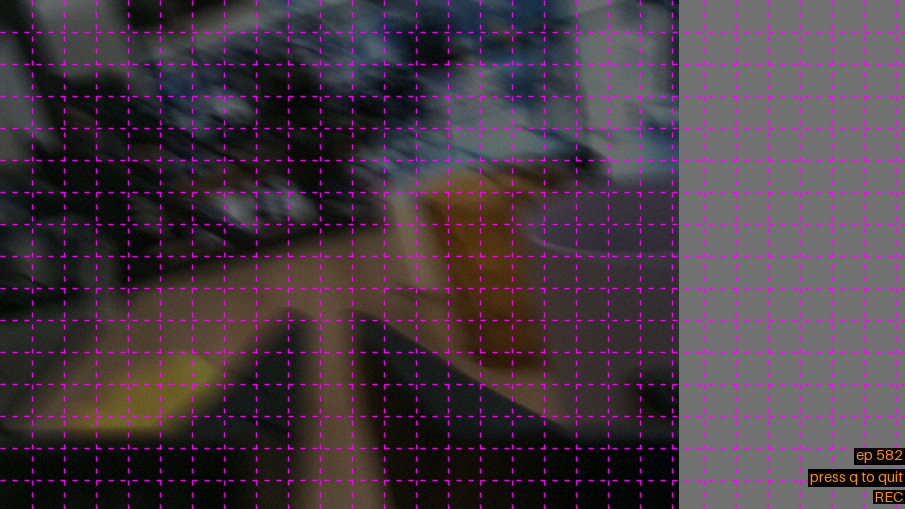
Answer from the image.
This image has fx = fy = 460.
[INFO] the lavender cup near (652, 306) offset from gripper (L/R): Right: 3 inches
